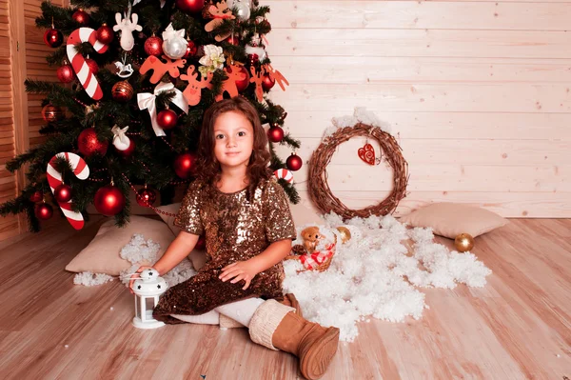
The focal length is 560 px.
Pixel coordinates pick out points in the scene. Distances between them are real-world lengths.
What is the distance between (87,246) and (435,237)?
64.8 inches

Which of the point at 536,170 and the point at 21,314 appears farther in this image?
the point at 536,170

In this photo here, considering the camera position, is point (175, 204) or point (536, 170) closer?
point (175, 204)

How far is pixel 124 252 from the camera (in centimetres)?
219

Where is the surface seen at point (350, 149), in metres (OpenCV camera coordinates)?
(0.36, -0.22, 3.09)

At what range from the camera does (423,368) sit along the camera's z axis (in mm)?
1484

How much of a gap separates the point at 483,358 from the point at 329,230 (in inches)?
38.5

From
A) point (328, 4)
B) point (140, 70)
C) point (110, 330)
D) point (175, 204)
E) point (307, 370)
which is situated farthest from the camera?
point (328, 4)

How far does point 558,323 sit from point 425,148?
1.47m

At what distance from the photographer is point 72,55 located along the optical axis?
203 cm

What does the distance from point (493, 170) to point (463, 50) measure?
2.20 feet

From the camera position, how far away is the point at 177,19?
2.04m

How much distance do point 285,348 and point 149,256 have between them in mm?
888

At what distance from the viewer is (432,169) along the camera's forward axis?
3125mm

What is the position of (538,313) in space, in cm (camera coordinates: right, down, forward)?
(83, 40, 185)

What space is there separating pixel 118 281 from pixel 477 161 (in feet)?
6.63

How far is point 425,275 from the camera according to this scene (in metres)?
2.17

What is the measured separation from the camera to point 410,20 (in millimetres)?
2990

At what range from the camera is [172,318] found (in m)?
1.73

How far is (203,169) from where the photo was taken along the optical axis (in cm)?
178

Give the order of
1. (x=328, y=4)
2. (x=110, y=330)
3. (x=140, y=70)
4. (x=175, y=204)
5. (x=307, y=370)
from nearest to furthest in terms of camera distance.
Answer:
(x=307, y=370) → (x=110, y=330) → (x=140, y=70) → (x=175, y=204) → (x=328, y=4)

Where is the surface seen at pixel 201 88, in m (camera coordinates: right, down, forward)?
(-0.31, -0.37, 2.07)

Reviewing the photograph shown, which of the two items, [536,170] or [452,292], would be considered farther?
[536,170]
